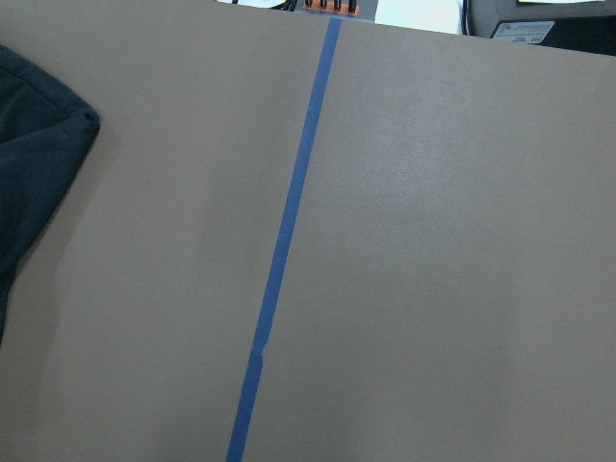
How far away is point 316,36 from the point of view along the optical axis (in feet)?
1.192

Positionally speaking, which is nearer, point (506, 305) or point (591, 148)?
point (506, 305)

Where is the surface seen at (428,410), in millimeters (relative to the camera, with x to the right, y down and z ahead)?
(77, 116, 286)

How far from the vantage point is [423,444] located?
28.1 cm

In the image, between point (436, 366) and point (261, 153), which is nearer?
point (436, 366)

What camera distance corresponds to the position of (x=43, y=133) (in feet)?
1.106

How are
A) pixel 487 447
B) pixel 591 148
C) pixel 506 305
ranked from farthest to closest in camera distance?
pixel 591 148 → pixel 506 305 → pixel 487 447

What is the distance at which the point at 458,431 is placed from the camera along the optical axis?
0.926ft

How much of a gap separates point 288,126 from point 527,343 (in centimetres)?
22.9

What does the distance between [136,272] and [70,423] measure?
105mm

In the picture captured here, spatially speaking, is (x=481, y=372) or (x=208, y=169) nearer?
(x=481, y=372)

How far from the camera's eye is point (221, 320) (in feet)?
1.002

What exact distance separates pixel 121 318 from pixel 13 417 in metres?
0.092

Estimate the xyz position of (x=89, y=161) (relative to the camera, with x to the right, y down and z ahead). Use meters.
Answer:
(-0.169, -0.053, 0.343)

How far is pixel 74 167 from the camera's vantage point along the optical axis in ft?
1.096

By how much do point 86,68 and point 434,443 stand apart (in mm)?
384

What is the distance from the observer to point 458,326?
11.79 inches

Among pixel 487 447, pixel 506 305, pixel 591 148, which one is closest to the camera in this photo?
pixel 487 447

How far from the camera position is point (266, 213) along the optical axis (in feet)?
1.066

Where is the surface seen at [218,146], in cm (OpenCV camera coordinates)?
(-6.9, -6.3, 34.0)

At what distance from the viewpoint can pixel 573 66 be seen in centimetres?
34.7

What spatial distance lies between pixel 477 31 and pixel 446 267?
0.893 feet

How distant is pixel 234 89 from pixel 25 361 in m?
0.247
